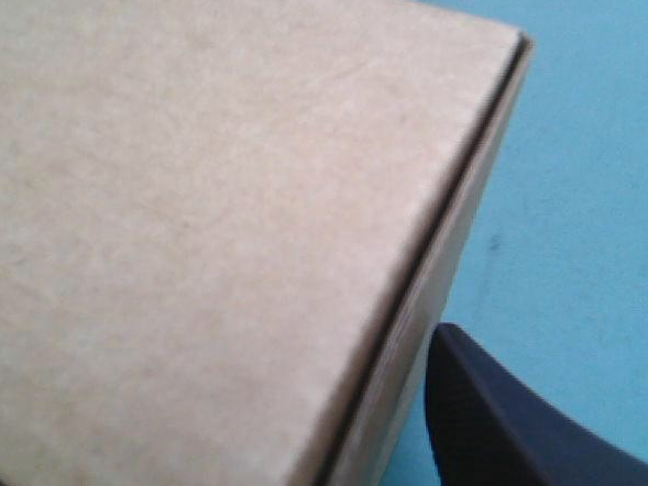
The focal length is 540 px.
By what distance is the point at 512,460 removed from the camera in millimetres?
76

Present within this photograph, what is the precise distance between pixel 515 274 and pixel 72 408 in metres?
0.238

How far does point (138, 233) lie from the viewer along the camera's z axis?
0.238 ft

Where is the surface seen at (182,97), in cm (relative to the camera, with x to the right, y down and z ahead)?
(-2.3, -2.3, 8.6)

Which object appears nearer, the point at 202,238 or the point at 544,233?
the point at 202,238

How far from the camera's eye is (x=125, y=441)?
0.059 meters

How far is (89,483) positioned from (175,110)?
2.09 inches

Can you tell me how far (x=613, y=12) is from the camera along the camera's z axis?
32.9 centimetres

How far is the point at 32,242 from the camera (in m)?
0.072

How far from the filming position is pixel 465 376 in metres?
0.096

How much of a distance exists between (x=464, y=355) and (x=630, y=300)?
0.633 feet

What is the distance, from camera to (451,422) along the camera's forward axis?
103mm

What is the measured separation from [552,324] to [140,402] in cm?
23.2

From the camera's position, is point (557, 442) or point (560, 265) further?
point (560, 265)

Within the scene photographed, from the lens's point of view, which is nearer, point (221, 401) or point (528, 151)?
point (221, 401)

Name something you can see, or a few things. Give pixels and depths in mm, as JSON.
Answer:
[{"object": "side wall", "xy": [183, 220], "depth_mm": 74}]

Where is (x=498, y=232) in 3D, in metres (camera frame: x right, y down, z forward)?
(0.088, -0.005, 0.276)

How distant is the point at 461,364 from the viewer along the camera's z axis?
3.92 inches
